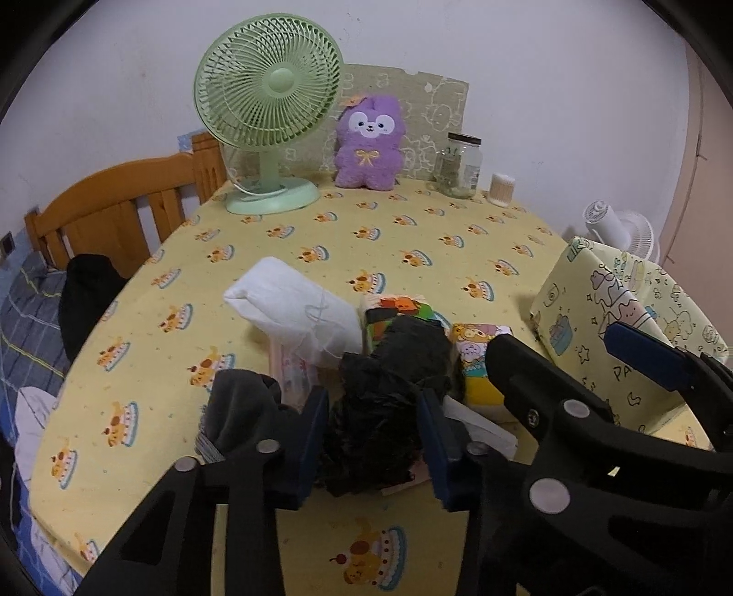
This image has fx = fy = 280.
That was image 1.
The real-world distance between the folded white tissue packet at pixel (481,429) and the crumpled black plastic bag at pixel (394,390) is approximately 6.3 centimeters.
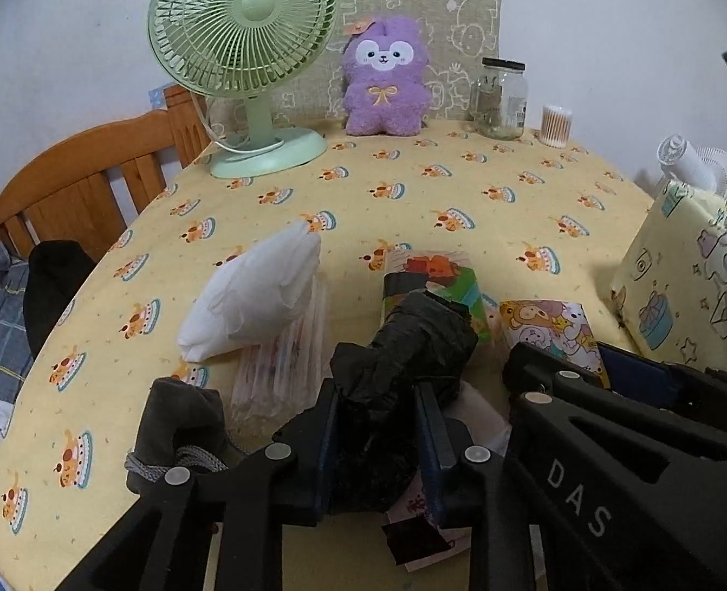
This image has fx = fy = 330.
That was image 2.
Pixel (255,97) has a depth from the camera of 36.7 centimeters.
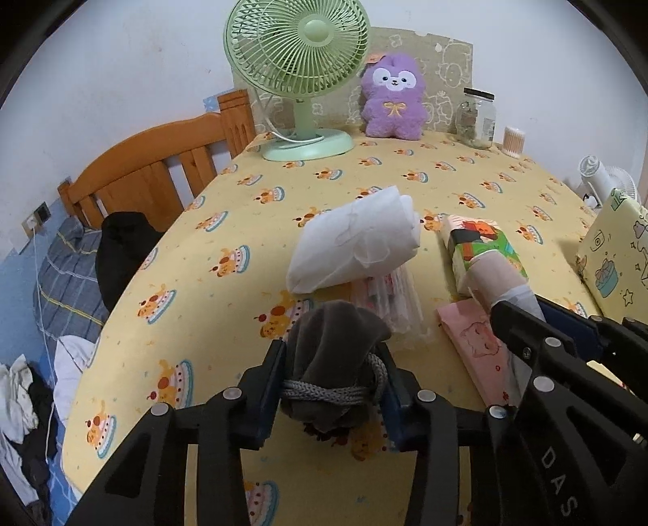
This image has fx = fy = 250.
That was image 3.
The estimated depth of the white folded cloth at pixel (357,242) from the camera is 13.0 centimeters.
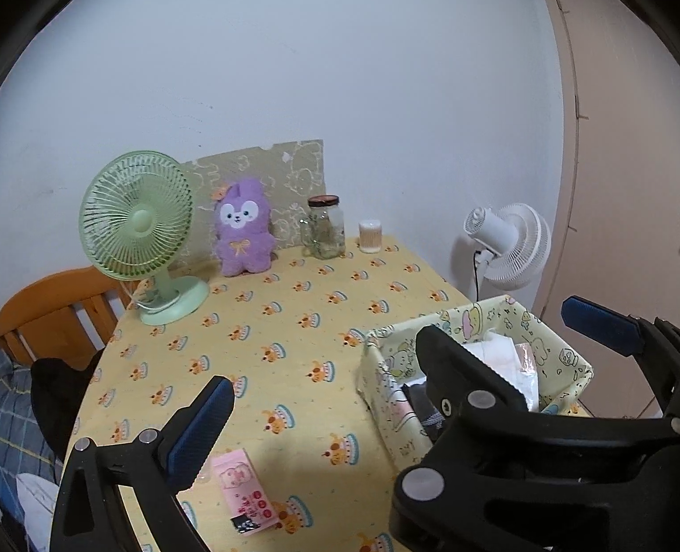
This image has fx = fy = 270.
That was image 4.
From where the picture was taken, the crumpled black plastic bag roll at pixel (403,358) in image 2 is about 11.6 centimeters away.
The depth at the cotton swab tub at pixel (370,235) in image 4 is 64.1 centimeters.
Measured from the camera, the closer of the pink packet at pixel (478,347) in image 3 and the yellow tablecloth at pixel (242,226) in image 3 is the pink packet.
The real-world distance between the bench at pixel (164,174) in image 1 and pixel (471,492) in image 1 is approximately 78.0 centimeters.
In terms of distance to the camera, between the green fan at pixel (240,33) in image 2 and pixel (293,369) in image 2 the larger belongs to the green fan at pixel (240,33) in image 2.
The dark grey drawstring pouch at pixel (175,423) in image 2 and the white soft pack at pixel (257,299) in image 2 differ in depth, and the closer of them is the dark grey drawstring pouch.
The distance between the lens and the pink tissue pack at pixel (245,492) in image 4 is 18.1 centimeters.
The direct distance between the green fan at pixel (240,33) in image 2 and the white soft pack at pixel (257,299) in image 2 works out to 28.9 centimeters.
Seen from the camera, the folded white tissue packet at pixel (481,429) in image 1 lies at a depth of 14.0 centimeters.
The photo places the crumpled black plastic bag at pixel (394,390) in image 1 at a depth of 12.0 centimeters.
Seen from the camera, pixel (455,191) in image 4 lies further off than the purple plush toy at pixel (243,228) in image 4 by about 23.1 centimeters.
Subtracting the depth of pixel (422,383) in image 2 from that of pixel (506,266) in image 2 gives 11.0 centimeters.
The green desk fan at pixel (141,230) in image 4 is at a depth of 33.3 centimeters.
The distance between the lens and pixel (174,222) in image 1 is 56.8 centimeters.
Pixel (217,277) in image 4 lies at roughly 59.6 centimeters from the camera.
